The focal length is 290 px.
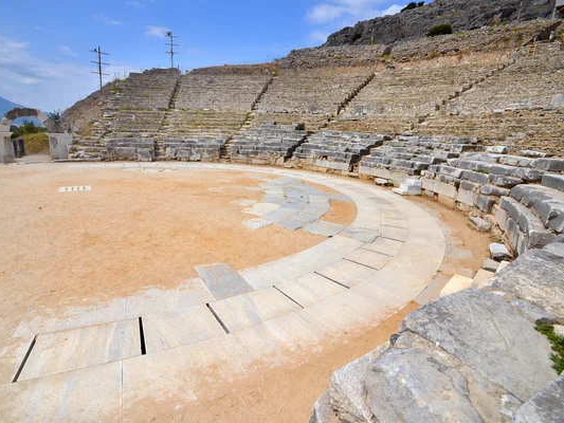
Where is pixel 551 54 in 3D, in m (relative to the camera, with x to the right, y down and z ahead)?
(13.66, -7.98, 15.26)

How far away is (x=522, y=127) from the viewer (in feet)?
30.8

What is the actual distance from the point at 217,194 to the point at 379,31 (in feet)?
124

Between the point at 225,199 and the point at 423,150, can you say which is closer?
the point at 225,199

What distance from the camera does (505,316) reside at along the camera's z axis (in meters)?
1.95

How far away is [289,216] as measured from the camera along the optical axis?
6.12 m

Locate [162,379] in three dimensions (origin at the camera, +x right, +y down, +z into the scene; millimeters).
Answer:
(-877, 1226, 2088)

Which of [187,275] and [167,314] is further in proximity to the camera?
[187,275]

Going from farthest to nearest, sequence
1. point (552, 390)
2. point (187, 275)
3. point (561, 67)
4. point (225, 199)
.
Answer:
point (561, 67)
point (225, 199)
point (187, 275)
point (552, 390)

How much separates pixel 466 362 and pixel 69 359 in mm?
2746

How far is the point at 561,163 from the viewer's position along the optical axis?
19.7ft

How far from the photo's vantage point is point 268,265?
3.91m

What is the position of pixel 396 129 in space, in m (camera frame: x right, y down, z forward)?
(5.24, -3.78, 13.57)

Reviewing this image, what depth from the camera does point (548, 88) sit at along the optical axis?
38.5 ft

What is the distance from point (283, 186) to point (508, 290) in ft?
23.3

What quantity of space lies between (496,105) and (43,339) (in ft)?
51.3

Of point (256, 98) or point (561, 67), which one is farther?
point (256, 98)

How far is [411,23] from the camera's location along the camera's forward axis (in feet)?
111

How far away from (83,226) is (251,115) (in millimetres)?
15498

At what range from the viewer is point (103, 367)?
2.14m

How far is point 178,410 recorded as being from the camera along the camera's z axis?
73.7 inches

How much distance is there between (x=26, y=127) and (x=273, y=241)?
38.4 m

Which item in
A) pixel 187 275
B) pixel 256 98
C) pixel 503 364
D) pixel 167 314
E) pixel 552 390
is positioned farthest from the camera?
pixel 256 98
